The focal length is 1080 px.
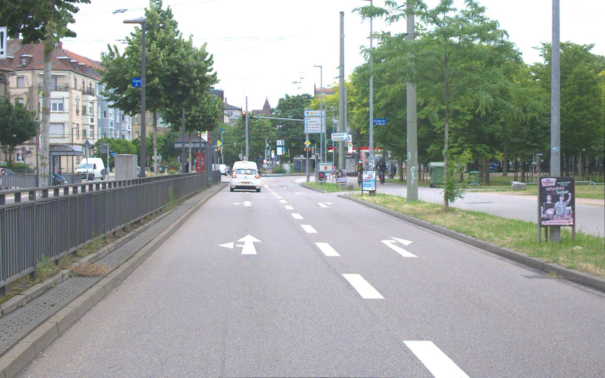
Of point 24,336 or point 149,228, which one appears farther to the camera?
point 149,228

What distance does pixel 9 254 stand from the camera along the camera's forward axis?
9.87m

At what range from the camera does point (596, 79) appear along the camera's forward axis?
67494 millimetres

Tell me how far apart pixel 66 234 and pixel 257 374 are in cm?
573

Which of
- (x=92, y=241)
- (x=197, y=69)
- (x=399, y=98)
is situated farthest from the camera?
(x=399, y=98)

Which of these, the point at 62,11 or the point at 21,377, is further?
the point at 62,11

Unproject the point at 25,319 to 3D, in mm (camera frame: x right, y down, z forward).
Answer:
(-2305, 1117, 9041)

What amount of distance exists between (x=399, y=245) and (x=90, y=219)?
7.29 m

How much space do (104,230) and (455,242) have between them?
7934 mm

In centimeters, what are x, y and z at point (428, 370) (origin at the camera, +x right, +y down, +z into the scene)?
(94, 135, 791)

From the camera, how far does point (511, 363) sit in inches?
330

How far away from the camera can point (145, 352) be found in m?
8.37

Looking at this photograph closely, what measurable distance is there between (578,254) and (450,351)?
8.76m

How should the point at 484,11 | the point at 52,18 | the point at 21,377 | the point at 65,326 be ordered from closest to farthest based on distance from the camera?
the point at 21,377
the point at 65,326
the point at 52,18
the point at 484,11

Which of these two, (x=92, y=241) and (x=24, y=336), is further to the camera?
(x=92, y=241)

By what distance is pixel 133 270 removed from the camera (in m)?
14.1

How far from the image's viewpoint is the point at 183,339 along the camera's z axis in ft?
29.7

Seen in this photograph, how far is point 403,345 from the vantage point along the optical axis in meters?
9.05

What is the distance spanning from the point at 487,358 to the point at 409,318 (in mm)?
2230

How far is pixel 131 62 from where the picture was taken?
34.0 m

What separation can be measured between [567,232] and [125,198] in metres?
7.80

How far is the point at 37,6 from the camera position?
539 inches

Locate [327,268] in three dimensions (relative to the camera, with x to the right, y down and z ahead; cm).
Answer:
(39, 120, 1570)
